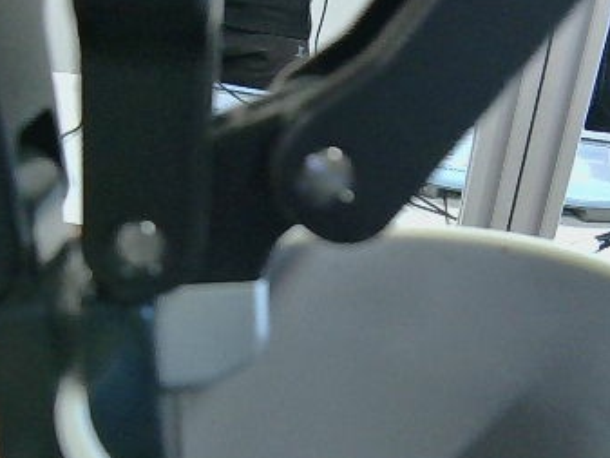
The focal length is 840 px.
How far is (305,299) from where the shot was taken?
5.56 inches

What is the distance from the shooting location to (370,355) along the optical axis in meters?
0.146

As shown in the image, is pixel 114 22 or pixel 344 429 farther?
pixel 344 429

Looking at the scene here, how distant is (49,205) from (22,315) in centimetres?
1.7

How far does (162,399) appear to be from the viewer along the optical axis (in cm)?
9.7

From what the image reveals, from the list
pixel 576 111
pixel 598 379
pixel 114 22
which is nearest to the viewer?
pixel 114 22

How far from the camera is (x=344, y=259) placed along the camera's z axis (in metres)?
0.143

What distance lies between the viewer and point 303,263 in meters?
0.140

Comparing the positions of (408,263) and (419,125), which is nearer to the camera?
(419,125)

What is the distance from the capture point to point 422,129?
91 mm

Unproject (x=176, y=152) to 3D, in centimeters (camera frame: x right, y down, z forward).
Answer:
(-1.3, -0.8, 8.5)

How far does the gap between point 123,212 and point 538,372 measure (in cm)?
8.0

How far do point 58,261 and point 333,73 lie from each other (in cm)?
4.2

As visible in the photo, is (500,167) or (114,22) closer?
(114,22)

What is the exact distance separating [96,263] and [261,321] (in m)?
0.020

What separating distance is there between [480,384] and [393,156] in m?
0.065

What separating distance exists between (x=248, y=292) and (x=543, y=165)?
18.13 inches

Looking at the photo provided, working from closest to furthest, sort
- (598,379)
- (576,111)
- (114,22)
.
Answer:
(114,22) < (598,379) < (576,111)

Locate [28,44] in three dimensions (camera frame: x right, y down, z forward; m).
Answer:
(-0.033, -0.022, 0.100)

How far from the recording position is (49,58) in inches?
4.23

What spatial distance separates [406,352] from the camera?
14.6cm

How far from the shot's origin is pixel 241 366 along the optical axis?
0.098 metres

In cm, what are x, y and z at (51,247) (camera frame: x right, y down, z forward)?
(-3.1, 0.2, 10.3)
